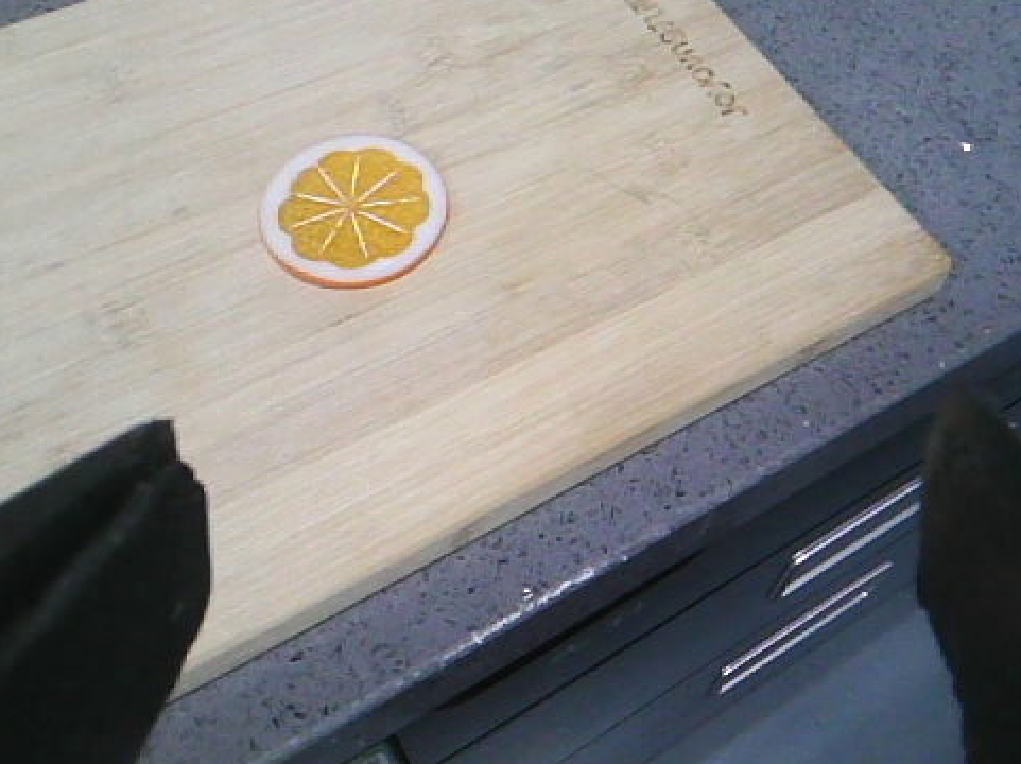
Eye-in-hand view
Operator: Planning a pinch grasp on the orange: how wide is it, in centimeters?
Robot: 5.7 centimetres
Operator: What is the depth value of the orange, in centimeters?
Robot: 32.6 centimetres
